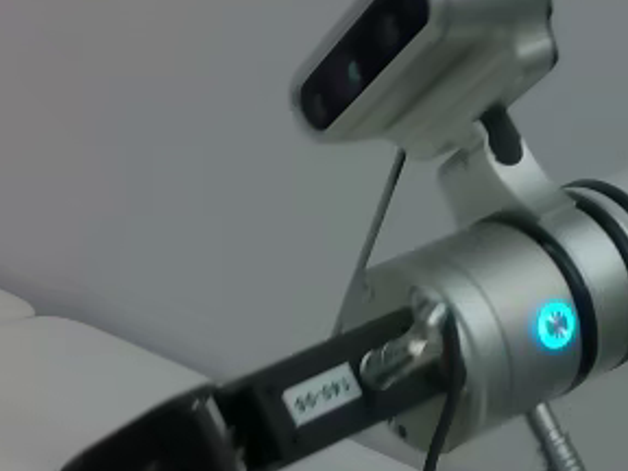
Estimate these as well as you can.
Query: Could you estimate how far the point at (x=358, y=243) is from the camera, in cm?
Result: 83.9 centimeters.
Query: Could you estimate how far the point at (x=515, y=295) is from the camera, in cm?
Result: 41.6 centimeters.
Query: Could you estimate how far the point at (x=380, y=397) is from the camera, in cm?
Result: 39.2 centimeters.
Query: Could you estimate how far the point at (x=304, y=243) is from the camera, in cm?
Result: 84.8 centimeters.
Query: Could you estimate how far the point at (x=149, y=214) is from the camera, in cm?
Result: 87.5 centimeters.
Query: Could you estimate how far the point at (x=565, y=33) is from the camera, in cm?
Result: 79.6 centimeters.
